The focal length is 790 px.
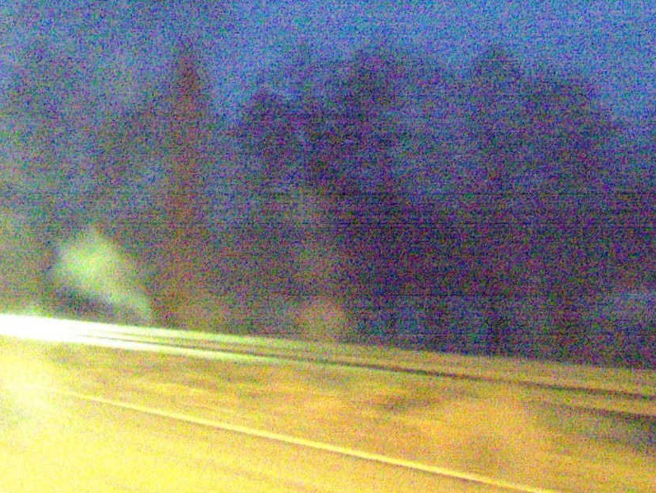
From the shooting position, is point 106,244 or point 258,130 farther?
point 106,244

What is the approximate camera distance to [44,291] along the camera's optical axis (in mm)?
61479

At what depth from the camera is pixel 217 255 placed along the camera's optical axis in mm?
58556

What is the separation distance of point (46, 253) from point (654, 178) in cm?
4067

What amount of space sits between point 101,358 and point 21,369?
134 cm

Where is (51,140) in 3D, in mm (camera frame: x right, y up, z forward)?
(-18481, 6882, 54019)

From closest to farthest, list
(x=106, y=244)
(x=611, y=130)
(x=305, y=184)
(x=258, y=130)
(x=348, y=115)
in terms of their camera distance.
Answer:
(x=258, y=130), (x=611, y=130), (x=348, y=115), (x=305, y=184), (x=106, y=244)

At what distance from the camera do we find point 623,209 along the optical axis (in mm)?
27161

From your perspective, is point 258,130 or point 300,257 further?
point 300,257

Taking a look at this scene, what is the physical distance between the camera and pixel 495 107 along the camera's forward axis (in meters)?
49.1

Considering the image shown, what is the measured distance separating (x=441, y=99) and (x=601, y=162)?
2279cm

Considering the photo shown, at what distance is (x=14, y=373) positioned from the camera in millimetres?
11014

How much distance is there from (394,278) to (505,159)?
70.3 ft

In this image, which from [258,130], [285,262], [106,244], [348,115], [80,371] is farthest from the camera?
[285,262]

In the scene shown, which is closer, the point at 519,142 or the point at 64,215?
the point at 519,142

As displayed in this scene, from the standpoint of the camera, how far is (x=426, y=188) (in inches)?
2137

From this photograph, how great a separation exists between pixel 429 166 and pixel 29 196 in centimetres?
2556

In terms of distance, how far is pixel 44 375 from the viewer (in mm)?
10672

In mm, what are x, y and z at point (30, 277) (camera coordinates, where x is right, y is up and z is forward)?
(-19412, -1958, 52793)

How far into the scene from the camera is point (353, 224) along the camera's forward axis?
5338 centimetres

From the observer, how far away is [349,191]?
1802 inches

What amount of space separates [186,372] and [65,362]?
2466mm

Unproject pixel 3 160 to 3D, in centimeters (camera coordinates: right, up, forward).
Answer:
(-2035, 523, 5087)
